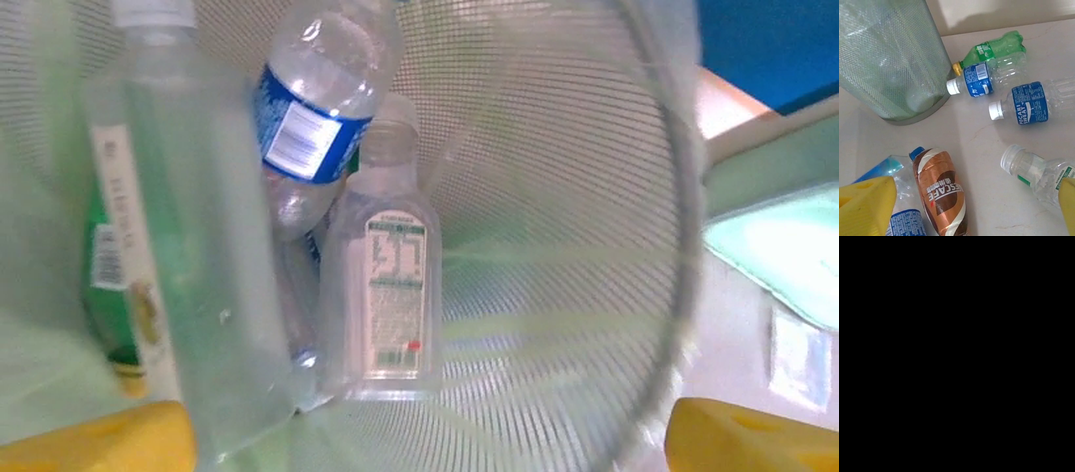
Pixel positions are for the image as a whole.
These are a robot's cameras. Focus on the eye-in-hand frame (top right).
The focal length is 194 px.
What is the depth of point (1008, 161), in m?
0.255
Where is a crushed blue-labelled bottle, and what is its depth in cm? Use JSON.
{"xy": [899, 207], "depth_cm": 30.9}
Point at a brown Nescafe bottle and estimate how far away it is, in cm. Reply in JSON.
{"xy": [941, 189], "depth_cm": 24.7}
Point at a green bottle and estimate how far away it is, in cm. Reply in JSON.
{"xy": [998, 47], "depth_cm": 39.7}
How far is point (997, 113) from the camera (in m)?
0.314
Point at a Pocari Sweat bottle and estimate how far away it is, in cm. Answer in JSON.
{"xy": [1039, 100], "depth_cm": 28.1}
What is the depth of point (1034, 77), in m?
0.389
